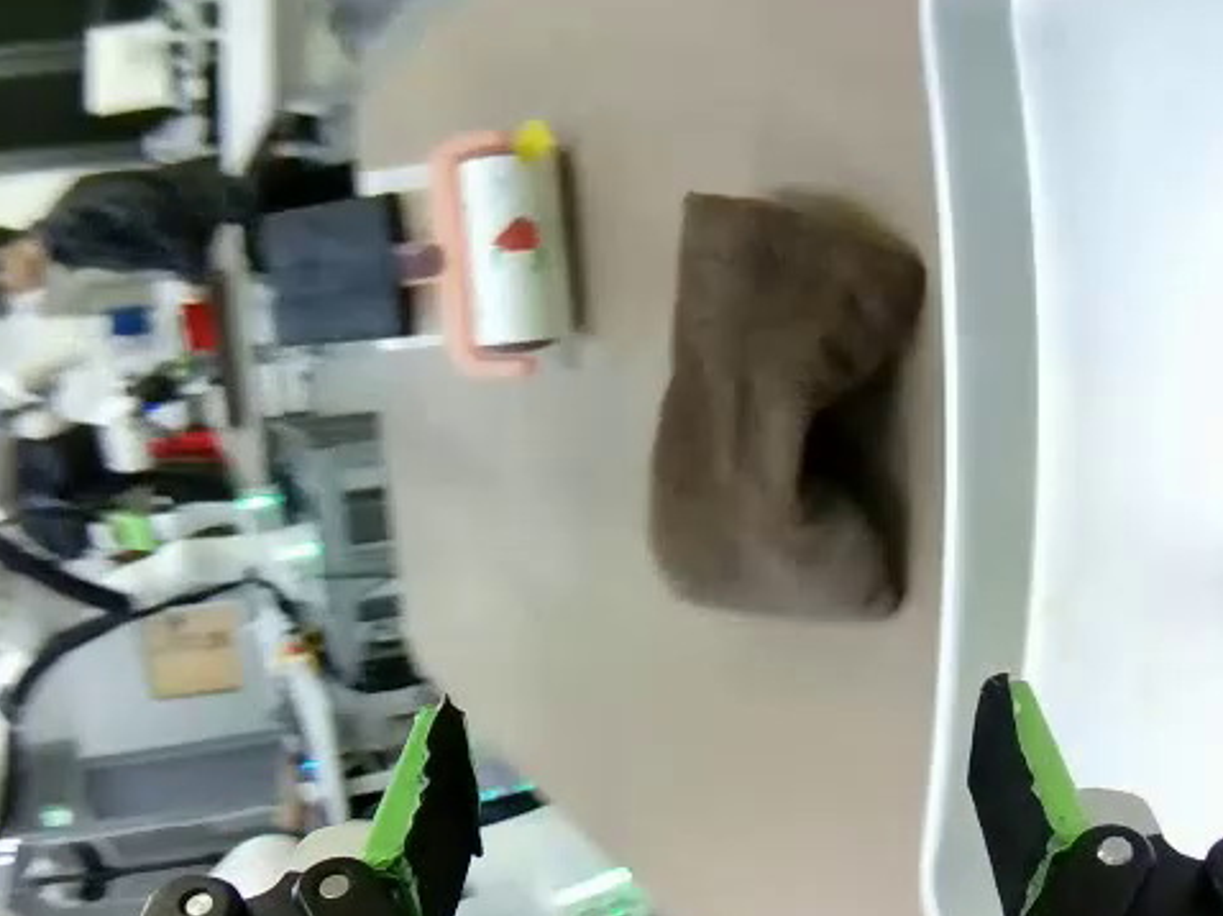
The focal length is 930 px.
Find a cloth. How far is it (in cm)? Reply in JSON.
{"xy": [786, 446], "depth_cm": 31.2}
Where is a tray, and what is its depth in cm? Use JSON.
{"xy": [1165, 315], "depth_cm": 20.2}
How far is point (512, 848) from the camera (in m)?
0.816
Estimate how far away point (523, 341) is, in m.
0.486
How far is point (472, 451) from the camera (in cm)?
69.8
